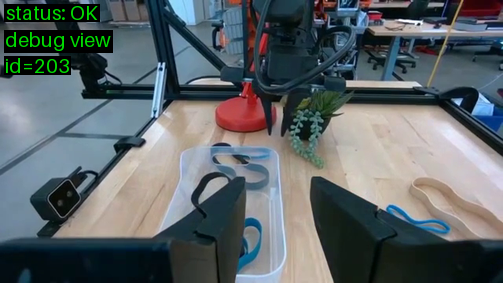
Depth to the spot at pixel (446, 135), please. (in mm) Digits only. 538
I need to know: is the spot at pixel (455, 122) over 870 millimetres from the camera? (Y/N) N.
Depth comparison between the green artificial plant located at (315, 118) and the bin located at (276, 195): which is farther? green artificial plant
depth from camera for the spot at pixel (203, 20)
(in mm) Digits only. 5265
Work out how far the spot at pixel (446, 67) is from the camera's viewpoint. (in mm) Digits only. 3455
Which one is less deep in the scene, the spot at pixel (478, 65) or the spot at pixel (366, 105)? spot at pixel (366, 105)
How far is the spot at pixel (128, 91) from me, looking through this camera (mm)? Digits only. 750
